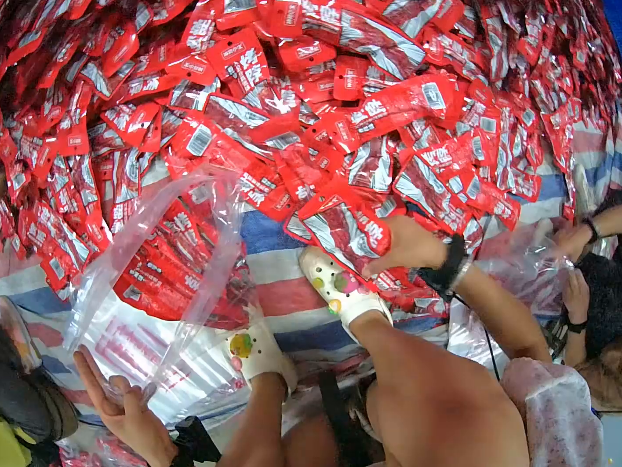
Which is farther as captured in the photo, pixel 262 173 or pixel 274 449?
pixel 262 173

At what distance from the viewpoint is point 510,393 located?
16.6 cm

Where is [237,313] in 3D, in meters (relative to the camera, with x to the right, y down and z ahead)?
(-0.115, 0.125, 0.399)

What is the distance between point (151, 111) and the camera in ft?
1.145

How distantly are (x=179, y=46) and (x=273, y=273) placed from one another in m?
0.438

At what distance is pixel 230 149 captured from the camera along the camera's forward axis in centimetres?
39.7

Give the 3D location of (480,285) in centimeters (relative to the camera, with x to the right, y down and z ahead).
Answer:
(21.1, 6.0, 28.4)

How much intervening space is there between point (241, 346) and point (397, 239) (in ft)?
1.000

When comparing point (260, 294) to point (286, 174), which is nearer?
point (286, 174)

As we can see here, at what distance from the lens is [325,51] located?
337mm

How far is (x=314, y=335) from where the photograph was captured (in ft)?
1.803

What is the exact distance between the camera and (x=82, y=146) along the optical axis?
31.4cm

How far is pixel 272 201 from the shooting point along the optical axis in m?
0.456

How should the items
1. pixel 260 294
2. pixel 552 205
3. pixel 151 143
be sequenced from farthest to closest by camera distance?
pixel 552 205 → pixel 260 294 → pixel 151 143

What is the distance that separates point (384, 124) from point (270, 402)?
1.611ft

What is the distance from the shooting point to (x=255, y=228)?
0.479m

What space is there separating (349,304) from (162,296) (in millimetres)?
304

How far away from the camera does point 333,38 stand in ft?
1.038

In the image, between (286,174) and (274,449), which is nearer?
(274,449)

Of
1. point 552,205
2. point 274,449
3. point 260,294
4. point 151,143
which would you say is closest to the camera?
point 274,449

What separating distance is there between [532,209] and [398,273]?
0.571 meters

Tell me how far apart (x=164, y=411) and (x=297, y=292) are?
0.510 metres

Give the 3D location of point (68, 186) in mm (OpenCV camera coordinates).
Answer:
(-444, -97, 342)
